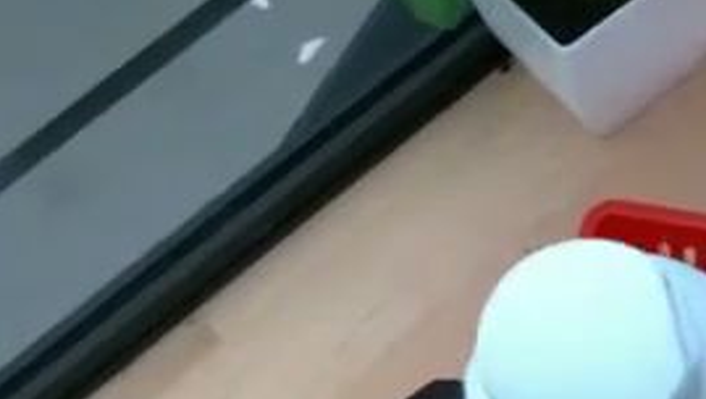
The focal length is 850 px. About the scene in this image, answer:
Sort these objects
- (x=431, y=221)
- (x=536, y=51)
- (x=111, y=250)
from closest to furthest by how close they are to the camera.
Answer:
(x=536, y=51), (x=431, y=221), (x=111, y=250)

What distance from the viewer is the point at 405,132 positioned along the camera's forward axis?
0.33 metres

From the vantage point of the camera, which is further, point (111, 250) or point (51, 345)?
point (111, 250)

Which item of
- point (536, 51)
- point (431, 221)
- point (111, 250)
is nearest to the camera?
point (536, 51)

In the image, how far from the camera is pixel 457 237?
306mm

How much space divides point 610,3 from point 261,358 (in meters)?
0.17

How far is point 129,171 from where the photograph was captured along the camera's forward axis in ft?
5.65

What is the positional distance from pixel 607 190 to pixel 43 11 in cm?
193.7

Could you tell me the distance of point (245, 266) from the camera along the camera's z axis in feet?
1.10

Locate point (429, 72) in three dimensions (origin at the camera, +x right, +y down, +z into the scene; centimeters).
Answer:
(2.9, -4.7, 32.2)

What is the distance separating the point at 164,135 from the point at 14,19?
0.56 meters

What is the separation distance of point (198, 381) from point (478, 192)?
4.81 inches

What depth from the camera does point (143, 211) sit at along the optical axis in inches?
65.24

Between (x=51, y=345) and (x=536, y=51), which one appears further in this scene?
(x=51, y=345)

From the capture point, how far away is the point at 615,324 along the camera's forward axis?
0.10m

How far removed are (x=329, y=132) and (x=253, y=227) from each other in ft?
0.15

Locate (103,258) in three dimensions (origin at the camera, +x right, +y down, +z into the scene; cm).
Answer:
(-42.7, 10.9, 163.6)

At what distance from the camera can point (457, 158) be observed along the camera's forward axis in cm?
32.2

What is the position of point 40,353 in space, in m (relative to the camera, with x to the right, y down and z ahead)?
(-0.109, 0.056, 0.333)

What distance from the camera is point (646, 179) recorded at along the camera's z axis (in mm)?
286

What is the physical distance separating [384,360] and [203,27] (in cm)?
161.9

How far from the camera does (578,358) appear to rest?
100 mm

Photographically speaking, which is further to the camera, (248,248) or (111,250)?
(111,250)
